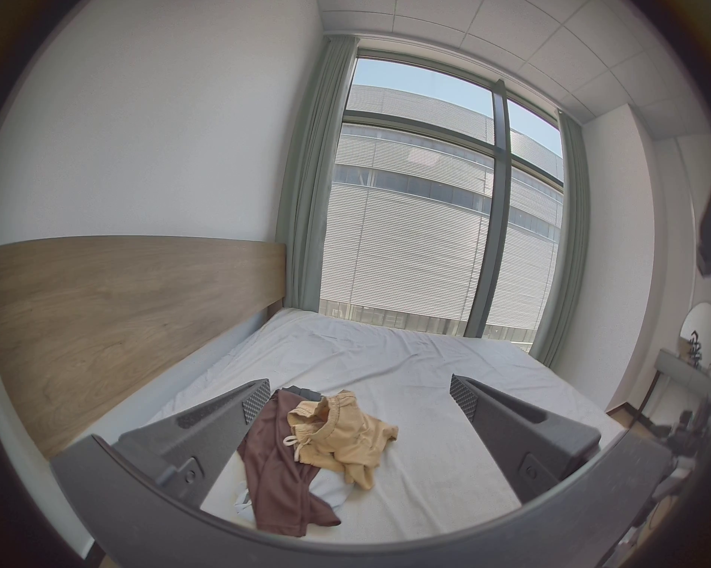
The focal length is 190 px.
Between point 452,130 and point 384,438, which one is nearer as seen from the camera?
point 384,438

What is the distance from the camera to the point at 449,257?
58.64 inches

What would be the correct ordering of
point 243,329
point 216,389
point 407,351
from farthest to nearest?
point 407,351, point 243,329, point 216,389

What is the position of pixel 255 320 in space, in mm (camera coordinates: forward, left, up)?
(1079, 605, -221)

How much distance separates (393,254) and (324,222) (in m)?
0.575

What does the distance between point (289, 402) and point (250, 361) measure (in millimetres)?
337

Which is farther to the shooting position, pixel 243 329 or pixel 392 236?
pixel 392 236

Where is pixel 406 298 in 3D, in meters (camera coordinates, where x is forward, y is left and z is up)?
(1.533, -0.411, -0.114)

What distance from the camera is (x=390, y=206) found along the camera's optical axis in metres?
1.443

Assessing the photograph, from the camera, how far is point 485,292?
142.7cm

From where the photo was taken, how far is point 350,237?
1478mm

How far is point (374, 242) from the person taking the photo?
1.480 m

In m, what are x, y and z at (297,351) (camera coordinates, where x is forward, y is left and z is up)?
(0.877, 0.278, -0.325)

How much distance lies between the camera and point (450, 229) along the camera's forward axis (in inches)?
57.40

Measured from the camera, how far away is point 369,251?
58.60 inches

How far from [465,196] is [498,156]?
0.565 metres

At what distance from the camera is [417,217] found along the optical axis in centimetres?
145.0

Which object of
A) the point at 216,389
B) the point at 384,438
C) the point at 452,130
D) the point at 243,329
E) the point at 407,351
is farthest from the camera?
the point at 452,130

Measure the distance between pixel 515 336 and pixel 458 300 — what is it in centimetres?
71.9

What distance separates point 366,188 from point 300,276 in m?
0.854

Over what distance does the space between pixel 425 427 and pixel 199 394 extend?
0.754 meters

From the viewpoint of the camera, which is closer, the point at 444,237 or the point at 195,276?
the point at 195,276

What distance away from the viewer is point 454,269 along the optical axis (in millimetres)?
1504
